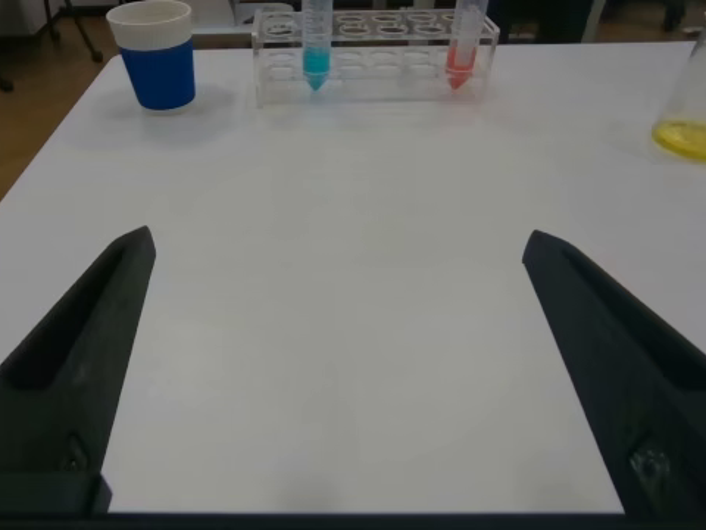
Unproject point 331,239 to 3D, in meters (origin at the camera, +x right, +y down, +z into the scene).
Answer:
(-0.016, -0.019, 0.343)

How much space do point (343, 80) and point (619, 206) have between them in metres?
0.29

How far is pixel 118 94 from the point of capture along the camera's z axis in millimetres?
494

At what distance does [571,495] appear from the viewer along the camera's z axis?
0.23m

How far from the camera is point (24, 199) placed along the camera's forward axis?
356 mm

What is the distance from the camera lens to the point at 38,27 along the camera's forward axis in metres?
2.58

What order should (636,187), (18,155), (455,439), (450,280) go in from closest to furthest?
(455,439)
(450,280)
(636,187)
(18,155)

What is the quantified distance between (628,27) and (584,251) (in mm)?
3320

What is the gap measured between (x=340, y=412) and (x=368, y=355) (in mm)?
39

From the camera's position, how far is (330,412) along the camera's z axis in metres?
0.25

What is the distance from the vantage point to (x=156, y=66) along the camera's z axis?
0.42 metres

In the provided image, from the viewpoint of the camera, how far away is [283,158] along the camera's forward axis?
1.365 feet

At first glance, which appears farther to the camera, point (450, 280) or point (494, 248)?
point (494, 248)

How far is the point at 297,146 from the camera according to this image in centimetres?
43.2

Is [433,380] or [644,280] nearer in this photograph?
[433,380]

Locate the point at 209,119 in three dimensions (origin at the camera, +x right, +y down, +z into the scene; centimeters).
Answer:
(-14.4, -14.5, 46.2)

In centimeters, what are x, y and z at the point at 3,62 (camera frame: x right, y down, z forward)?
(-186.8, -108.6, 233.2)

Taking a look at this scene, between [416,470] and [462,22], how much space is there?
0.41 meters

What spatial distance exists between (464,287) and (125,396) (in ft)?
0.70

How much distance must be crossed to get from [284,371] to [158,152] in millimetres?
262

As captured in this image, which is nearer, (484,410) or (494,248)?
(484,410)

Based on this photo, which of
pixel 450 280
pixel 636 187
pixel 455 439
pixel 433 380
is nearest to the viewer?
pixel 455 439

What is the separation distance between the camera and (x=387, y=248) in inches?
13.35
